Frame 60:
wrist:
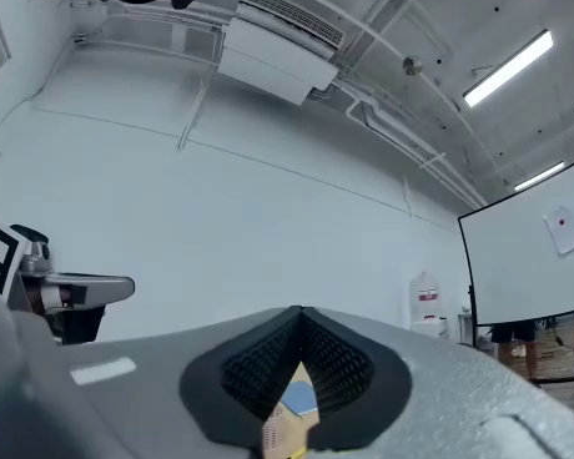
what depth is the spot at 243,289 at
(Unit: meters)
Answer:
approx. 1.09 m
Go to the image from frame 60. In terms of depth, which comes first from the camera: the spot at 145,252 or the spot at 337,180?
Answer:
the spot at 145,252
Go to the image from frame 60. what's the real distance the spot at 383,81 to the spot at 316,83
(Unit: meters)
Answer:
approx. 1.15 m
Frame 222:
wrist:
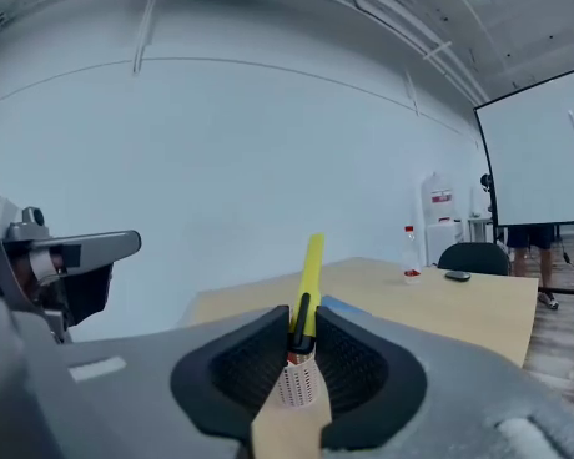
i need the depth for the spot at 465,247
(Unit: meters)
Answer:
approx. 0.81 m
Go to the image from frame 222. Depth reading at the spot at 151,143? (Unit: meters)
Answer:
approx. 0.79 m
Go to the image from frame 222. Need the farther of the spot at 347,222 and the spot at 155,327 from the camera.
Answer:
the spot at 347,222
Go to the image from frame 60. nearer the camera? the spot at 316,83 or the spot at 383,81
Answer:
the spot at 316,83
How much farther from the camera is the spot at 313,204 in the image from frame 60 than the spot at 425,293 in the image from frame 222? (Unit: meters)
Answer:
0.96 m
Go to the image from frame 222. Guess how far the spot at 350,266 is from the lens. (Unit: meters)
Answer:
approx. 1.00 m
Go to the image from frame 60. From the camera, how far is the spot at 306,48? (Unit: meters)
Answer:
approx. 1.08 m
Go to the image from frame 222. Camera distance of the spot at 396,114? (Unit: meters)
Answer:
approx. 1.40 m
